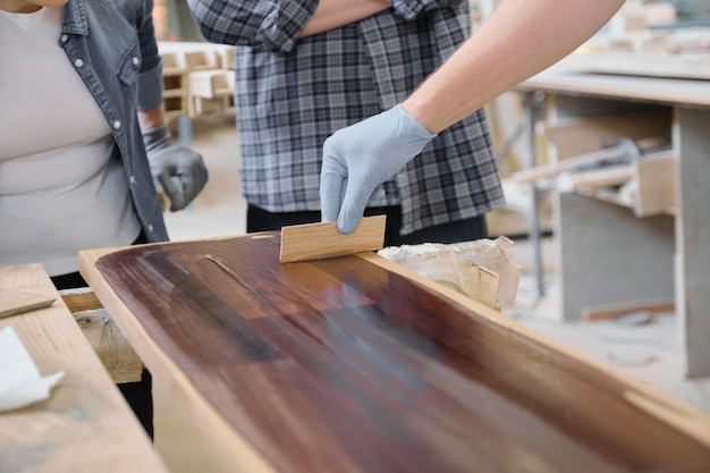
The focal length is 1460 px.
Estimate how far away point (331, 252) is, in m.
1.894
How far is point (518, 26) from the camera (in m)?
1.855
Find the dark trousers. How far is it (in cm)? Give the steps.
Position in the image: (391, 228)
Endpoints: (246, 217), (487, 233)
Apparent size = sqrt((487 - 246)^2 + (233 - 217)^2) = 242 px
True size: about 38.6 cm
Depth = focal length * true size / apparent size = 1460 * 38.6 / 242 = 232.9 cm
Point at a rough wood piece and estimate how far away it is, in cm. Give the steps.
Position in the image: (465, 268)
Endpoints: (379, 251), (518, 279)
Apparent size = sqrt((518 - 379)^2 + (279 - 251)^2) = 142 px
True size: about 18.6 cm
Depth = focal length * true size / apparent size = 1460 * 18.6 / 142 = 191.2 cm
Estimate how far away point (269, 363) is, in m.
1.544
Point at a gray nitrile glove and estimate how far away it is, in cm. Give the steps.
Position in the image: (366, 162)
Endpoints: (321, 219), (407, 113)
Apparent size = sqrt((407 - 321)^2 + (219 - 113)^2) = 136 px
True size: about 18.2 cm
Depth = focal length * true size / apparent size = 1460 * 18.2 / 136 = 195.4 cm
